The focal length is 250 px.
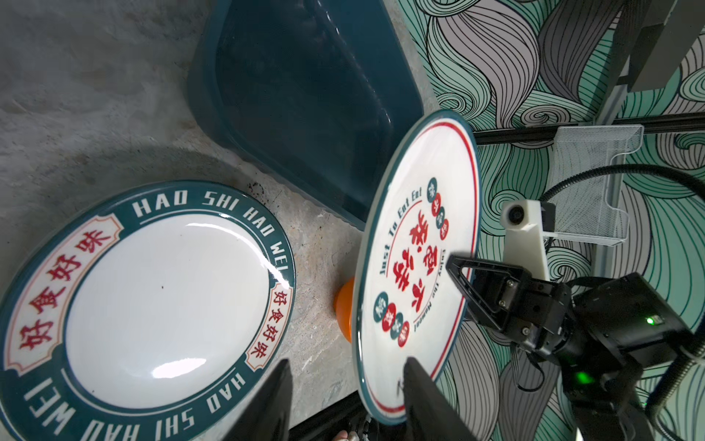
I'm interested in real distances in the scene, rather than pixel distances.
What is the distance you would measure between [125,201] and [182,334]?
117 mm

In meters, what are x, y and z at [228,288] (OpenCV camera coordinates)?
(-0.117, 0.057, 0.244)

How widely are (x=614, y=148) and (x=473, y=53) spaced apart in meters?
0.429

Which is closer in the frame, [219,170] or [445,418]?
[445,418]

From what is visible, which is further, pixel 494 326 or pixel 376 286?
pixel 494 326

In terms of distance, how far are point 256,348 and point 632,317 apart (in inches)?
14.47

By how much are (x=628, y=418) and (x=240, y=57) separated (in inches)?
19.54

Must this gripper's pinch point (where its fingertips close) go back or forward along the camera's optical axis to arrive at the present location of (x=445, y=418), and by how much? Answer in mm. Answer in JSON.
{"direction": "back", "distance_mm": 30}

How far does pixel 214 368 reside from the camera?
23.5 centimetres

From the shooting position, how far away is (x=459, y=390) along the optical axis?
73.8cm

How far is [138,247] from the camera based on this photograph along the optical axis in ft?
0.586

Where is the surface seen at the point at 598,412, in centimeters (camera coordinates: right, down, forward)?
(25.4, 17.4, 24.8)

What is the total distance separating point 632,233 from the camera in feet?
1.969

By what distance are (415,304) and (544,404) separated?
73.5cm

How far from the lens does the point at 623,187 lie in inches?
24.47

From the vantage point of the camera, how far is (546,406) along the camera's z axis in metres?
0.636

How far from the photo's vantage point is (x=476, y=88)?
0.674 metres

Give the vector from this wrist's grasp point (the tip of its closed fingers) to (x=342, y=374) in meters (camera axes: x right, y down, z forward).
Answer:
(-0.008, 0.200, 0.355)

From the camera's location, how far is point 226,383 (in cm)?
23.7

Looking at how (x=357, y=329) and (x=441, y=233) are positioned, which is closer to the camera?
(x=357, y=329)

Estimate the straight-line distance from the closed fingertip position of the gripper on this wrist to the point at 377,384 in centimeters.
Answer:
7.1

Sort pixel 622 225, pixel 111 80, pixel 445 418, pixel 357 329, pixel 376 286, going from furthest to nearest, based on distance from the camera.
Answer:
pixel 622 225 > pixel 111 80 > pixel 376 286 > pixel 357 329 > pixel 445 418

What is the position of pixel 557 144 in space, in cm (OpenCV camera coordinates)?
(58.7, -21.4, 68.6)

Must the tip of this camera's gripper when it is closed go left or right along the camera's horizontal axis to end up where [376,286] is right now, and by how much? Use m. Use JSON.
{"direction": "right", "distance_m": 0.018}

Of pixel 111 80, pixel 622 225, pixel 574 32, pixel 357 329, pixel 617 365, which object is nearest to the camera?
pixel 357 329

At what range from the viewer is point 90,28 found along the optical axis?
0.162 metres

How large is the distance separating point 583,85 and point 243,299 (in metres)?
0.846
